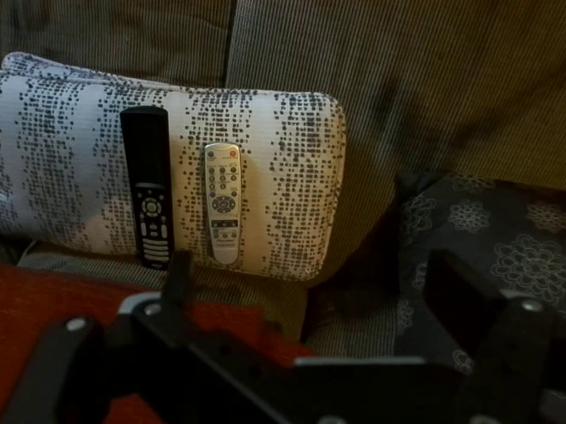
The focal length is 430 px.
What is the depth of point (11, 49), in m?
0.754
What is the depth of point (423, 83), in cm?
63.3
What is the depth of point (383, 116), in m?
0.661
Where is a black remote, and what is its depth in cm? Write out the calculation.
Position in the image: (145, 127)
Endpoints: (130, 189), (170, 186)
Size in pixels = √((170 - 130)² + (189 - 186)²) = 40 px
Actual size ≈ 5.4 cm
Depth = focal length × actual size / size in pixels = 430 × 5.4 / 40 = 58.0 cm
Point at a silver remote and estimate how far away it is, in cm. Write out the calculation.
Position in the image: (220, 152)
Endpoints: (221, 142), (226, 263)
Size in pixels = √((226 - 221)² + (263 - 142)²) = 121 px
Actual size ≈ 16.6 cm
Depth = focal length × actual size / size in pixels = 430 × 16.6 / 121 = 59.0 cm
